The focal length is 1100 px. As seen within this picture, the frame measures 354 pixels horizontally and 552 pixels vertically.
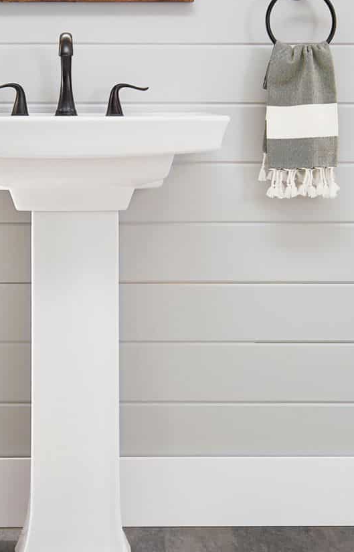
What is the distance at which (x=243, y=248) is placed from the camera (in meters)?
2.79

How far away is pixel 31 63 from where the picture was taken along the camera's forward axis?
2.71m

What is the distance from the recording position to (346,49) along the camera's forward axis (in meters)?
2.74

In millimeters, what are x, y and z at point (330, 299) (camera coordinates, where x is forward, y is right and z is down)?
(2802, 388, 59)

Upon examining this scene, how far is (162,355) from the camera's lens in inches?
110

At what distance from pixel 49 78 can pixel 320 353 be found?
0.97 metres

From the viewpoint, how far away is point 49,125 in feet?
7.13

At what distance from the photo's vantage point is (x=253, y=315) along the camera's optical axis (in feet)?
9.19

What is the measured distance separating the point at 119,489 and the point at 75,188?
74cm

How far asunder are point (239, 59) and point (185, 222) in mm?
431

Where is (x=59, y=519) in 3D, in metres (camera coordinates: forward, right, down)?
(2.49, -0.26, 0.54)

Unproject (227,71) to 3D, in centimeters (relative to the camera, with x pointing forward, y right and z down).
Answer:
(275, 13, -51)

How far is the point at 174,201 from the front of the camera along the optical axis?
2.77m

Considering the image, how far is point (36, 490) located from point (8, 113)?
0.92m

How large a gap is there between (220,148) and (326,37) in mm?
383

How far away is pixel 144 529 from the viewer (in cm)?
279

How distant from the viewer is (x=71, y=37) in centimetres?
266

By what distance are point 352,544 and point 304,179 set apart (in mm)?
893
